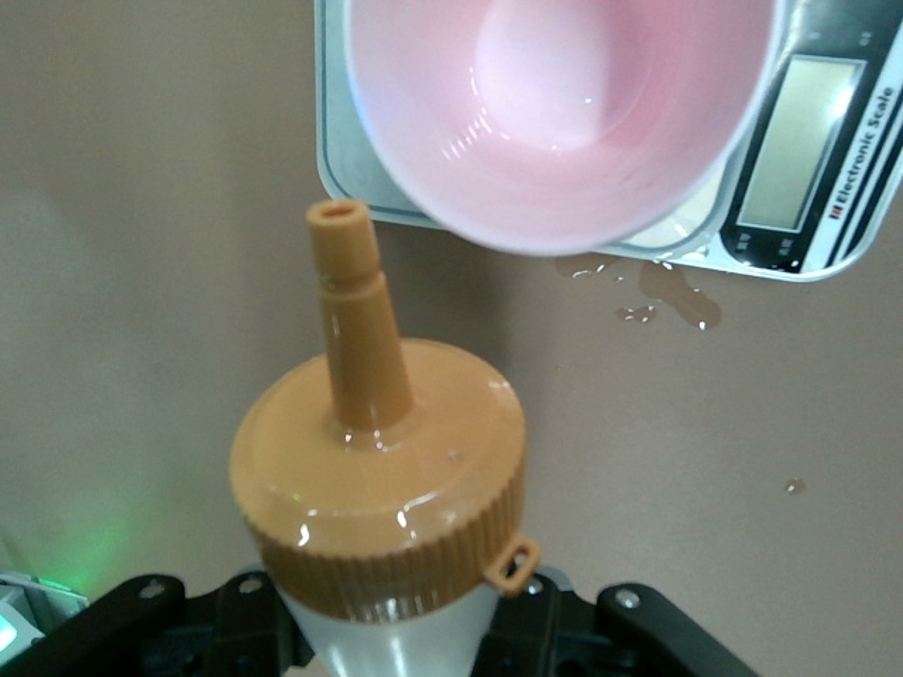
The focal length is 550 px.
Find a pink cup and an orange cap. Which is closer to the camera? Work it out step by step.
Pink cup: pixel (546, 127), depth ≈ 17.7 cm
Orange cap: pixel (377, 459), depth ≈ 8.9 cm
Depths: 8.9 < 17.7
Closer to the camera: orange cap
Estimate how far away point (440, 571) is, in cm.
8.8
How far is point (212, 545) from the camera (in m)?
0.372
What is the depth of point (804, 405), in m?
0.240
